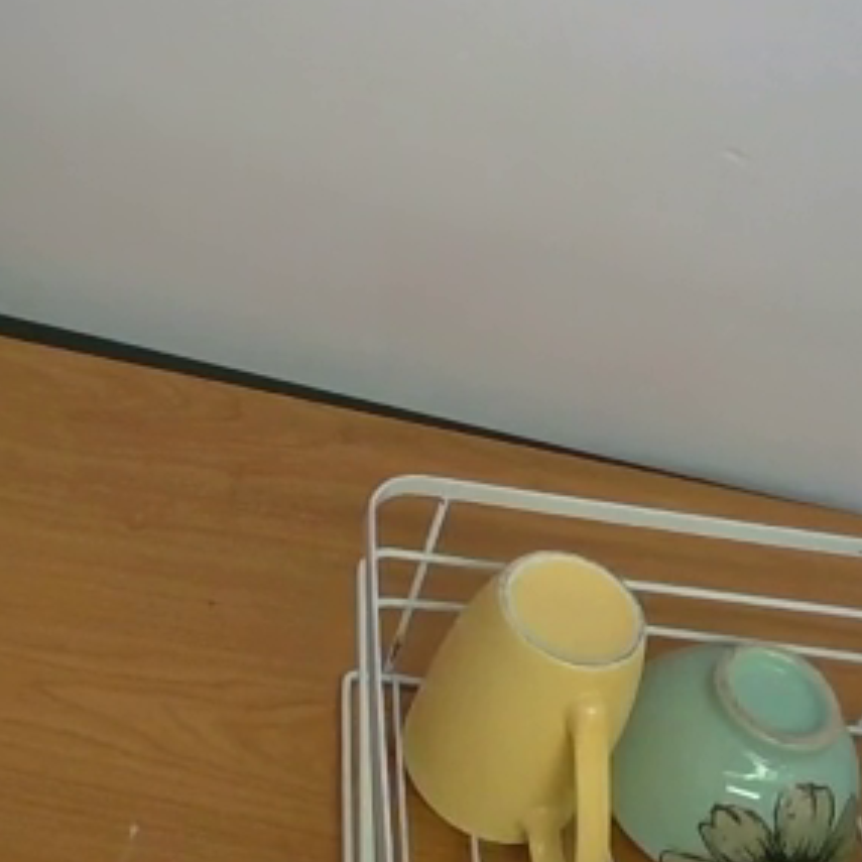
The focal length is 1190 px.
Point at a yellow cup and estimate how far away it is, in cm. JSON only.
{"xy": [515, 724], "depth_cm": 43.9}
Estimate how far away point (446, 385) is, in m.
0.65
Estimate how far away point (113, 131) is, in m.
0.56
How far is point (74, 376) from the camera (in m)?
0.61
